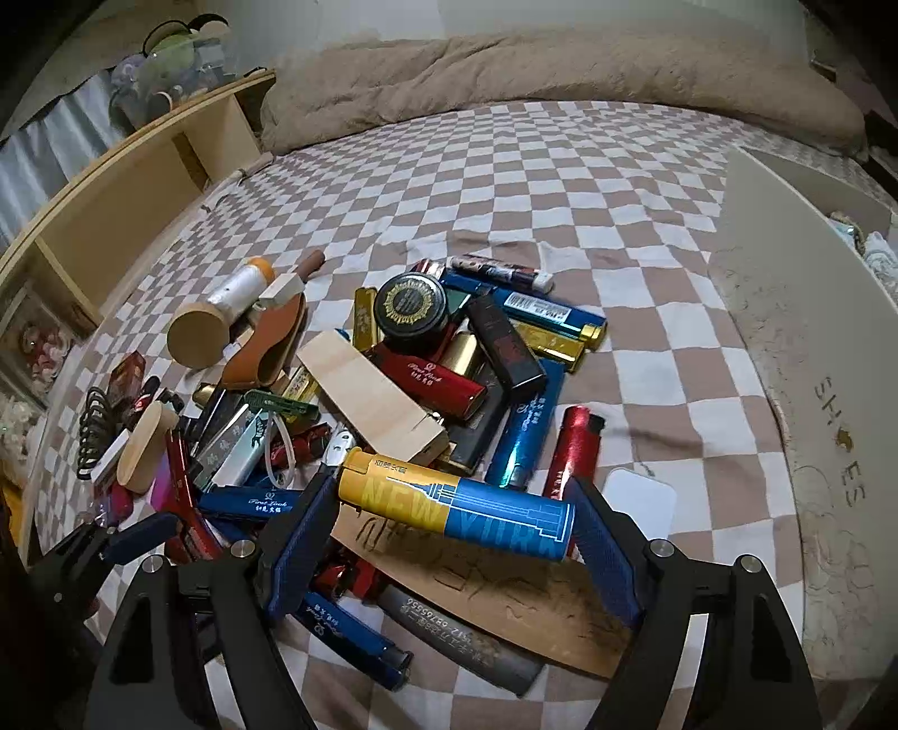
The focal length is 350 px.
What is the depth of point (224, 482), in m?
0.182
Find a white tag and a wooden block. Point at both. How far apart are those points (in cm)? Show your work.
White tag: at (522, 302), depth ≈ 22.2 cm
Wooden block: at (388, 419), depth ≈ 17.5 cm
Difference across the image ≈ 10.7 cm
Depth difference = 22.2 - 17.5 = 4.7 cm
Total distance = √(difference across the image² + depth difference²) = √(10.7² + 4.7²) = 11.7 cm
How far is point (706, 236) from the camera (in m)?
0.238
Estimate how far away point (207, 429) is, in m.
0.210
